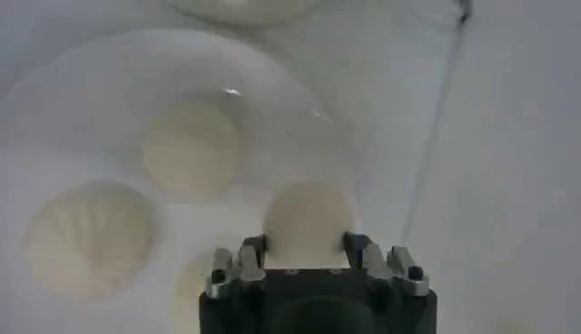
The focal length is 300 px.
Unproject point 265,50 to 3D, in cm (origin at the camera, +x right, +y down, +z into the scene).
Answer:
(-2.7, -11.7, 28.6)

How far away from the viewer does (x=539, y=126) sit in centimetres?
27.8

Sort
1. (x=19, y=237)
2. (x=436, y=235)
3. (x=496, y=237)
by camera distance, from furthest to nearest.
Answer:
(x=436, y=235), (x=496, y=237), (x=19, y=237)

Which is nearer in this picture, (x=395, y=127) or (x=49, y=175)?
(x=49, y=175)

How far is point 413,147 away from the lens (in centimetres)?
37.4

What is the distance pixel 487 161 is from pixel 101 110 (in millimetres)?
361

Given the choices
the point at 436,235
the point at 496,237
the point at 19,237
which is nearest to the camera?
the point at 19,237

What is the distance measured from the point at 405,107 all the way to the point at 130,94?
29.6 centimetres

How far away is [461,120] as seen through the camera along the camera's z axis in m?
0.35

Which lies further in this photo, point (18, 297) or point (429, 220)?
point (429, 220)

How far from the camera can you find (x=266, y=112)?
28.2 cm

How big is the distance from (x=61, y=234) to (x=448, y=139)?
15.56 inches

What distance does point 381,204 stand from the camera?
0.36 m

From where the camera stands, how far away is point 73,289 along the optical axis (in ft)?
0.76

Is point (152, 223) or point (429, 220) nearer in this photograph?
point (152, 223)

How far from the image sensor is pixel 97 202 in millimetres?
236

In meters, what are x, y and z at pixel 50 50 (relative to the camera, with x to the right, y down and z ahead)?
(-0.181, -0.091, 0.221)

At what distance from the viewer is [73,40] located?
0.23 meters

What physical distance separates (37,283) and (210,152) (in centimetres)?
16.1

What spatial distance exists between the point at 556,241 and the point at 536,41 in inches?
8.49

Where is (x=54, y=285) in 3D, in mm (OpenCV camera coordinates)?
(-182, 85, 226)

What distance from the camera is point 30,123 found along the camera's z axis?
0.21 metres

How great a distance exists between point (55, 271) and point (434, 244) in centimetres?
35.0
